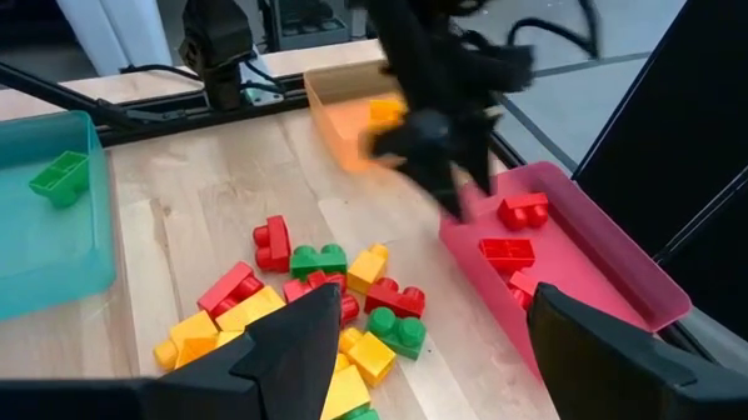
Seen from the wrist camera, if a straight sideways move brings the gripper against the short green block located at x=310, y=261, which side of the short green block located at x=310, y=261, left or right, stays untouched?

left

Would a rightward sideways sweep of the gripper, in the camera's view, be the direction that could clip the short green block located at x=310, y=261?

no

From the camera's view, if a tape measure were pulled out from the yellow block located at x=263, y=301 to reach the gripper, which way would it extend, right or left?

right

